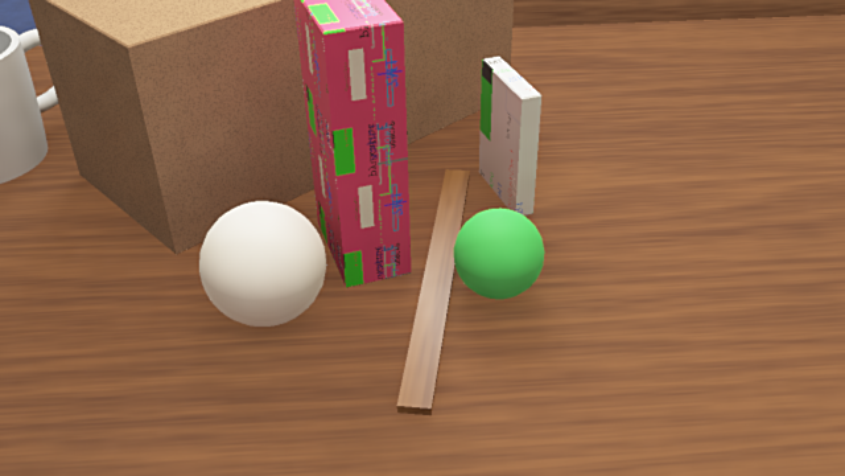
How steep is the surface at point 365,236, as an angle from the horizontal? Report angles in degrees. 90
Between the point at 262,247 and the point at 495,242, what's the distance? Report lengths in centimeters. 10.3
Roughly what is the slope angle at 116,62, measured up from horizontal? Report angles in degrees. 90
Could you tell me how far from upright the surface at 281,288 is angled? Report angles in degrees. 11
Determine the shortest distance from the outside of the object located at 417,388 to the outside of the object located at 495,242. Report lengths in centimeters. 0.7
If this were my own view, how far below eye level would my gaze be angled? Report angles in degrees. 36
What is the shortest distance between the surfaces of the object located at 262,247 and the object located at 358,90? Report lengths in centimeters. 1.0
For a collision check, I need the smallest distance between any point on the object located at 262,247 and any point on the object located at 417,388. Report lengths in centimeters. 4.5
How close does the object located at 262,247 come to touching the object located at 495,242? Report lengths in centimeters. 6.0
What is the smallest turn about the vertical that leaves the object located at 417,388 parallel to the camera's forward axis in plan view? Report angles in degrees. 8
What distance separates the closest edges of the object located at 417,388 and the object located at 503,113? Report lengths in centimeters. 0.7
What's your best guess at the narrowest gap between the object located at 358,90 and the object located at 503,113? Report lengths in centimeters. 6.9
